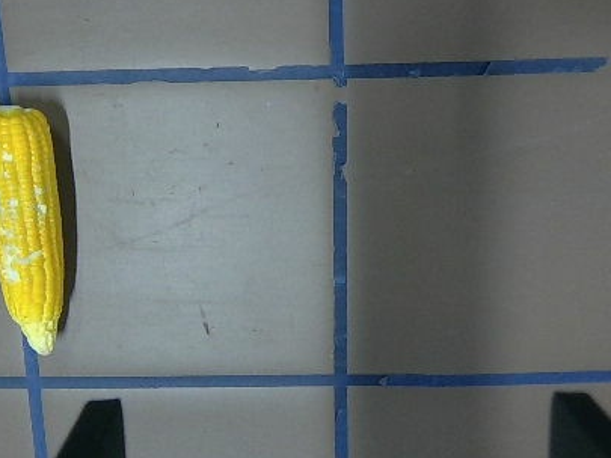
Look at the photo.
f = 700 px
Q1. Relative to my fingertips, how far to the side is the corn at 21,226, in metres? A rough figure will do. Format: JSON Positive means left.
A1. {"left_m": 0.18}

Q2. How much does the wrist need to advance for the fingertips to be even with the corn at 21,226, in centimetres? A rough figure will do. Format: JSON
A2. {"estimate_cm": 30}

